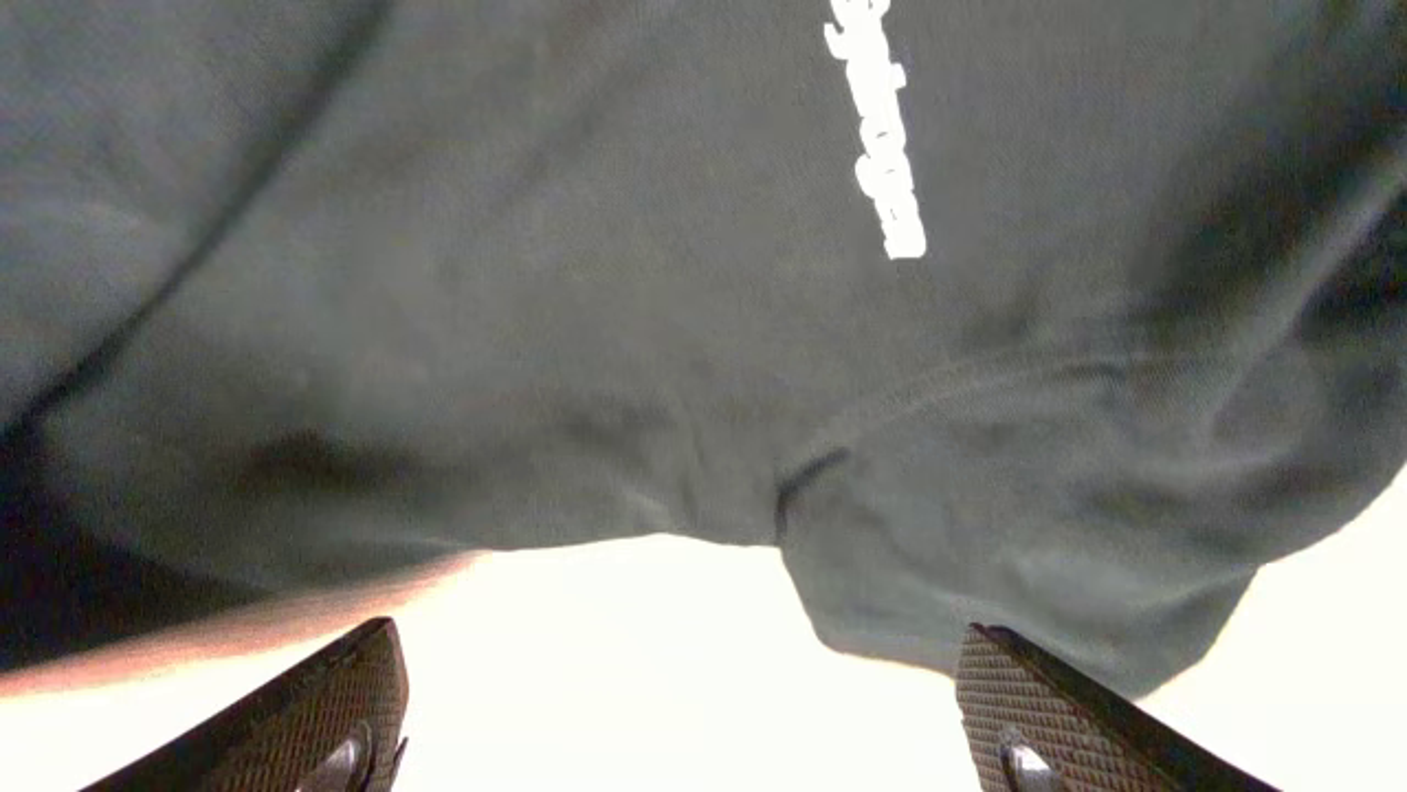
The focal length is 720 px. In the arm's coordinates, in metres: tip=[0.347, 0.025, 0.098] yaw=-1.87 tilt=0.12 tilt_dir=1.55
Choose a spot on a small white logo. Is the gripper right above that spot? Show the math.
Small white logo: at (858, 42)
Spot straight below the gripper: (744, 346)
Offset right in the picture: about 0.022 m
Offset up in the picture: about 0.074 m
Picture right, in the arm's axes = (cos(yaw), sin(yaw)) = (cos(-1.87), sin(-1.87)) = (-0.295, -0.956)
Picture up, in the arm's axes = (-sin(yaw), cos(yaw)) = (0.956, -0.295)
Move = offset right * picture right + offset up * picture up = 0.022 * (-0.295, -0.956) + 0.074 * (0.956, -0.295) = (0.064, -0.043) m
New position = tip + move = (0.347, 0.025) + (0.064, -0.043) = (0.411, -0.018) m
Distance to move = sqrt(0.064^2 + (-0.043)^2) = 0.077 m
Lined up (within 0.02 m)? 0.077 >= 0.02, so no
